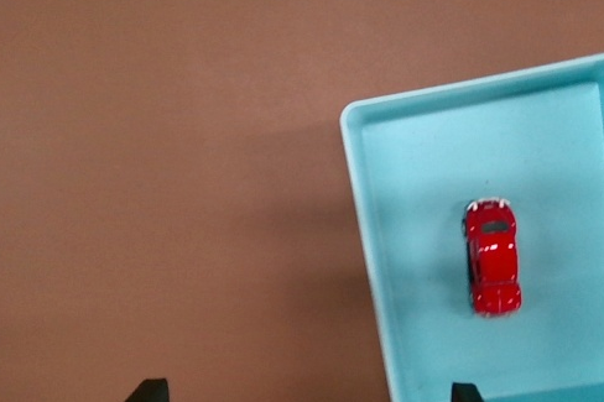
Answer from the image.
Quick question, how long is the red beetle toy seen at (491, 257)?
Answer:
approximately 10.8 cm
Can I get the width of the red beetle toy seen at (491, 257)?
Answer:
approximately 4.3 cm
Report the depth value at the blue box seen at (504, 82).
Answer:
approximately 35.7 cm
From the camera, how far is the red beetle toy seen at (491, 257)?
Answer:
approximately 42.4 cm
